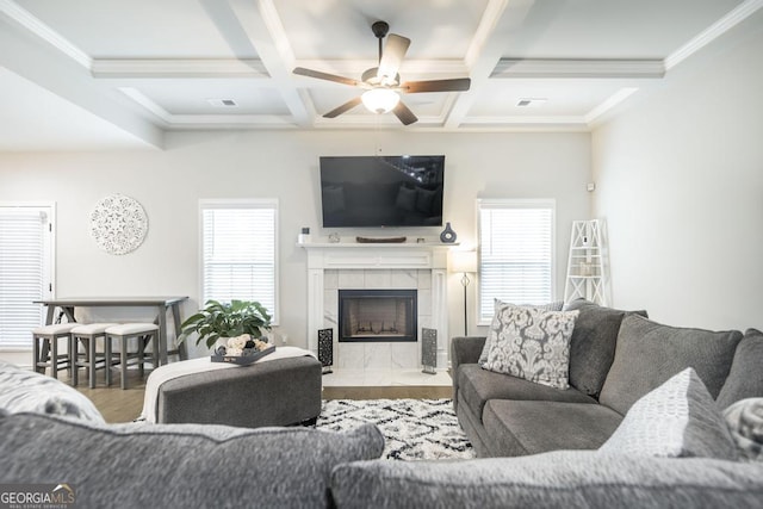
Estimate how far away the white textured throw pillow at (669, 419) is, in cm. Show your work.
Edges: (598, 450), (739, 456)
Physical size ≈ 28.7 cm
Apparent size = sqrt((739 - 598)^2 + (456 - 450)^2) = 141 px
Focal length ≈ 390 px
Depth = focal length * physical size / apparent size = 390 * 28.7 / 141 = 79.4 cm
